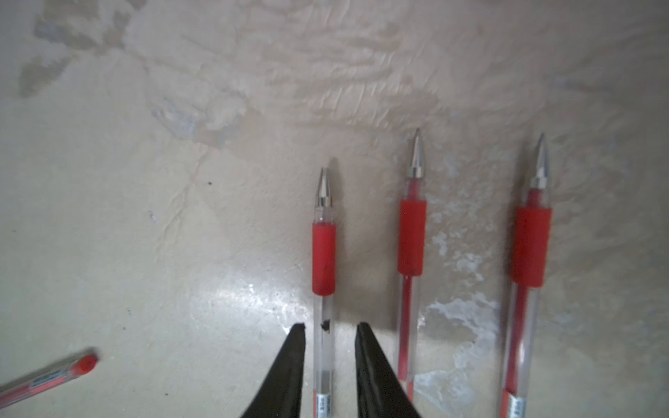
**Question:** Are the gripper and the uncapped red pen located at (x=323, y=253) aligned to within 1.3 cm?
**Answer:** No.

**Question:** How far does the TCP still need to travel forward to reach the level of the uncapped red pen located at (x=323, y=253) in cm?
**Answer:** 2 cm.

